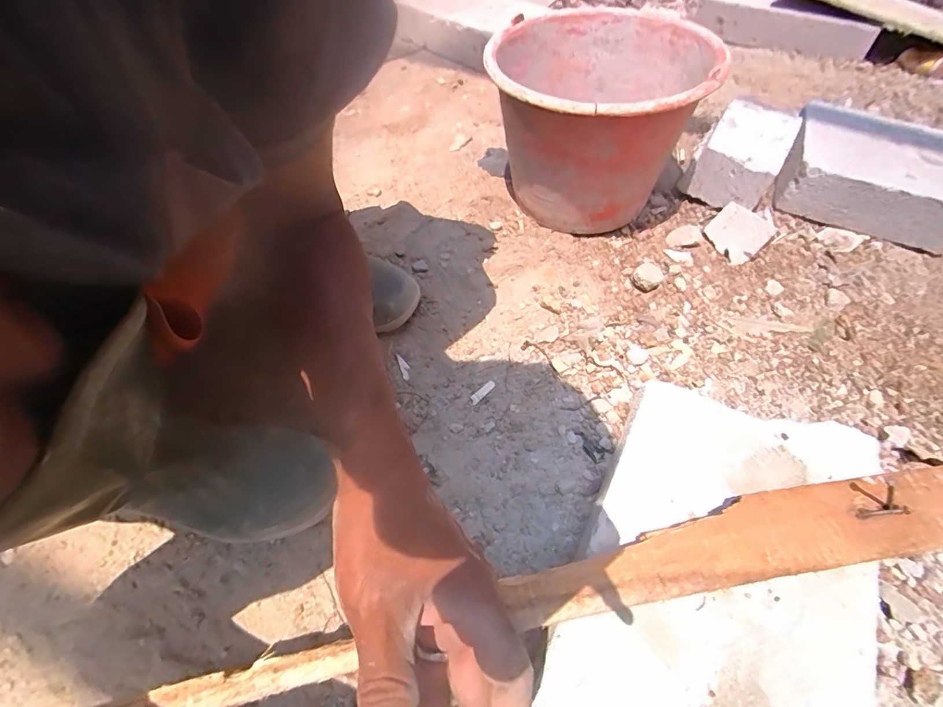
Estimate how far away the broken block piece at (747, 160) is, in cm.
68.0
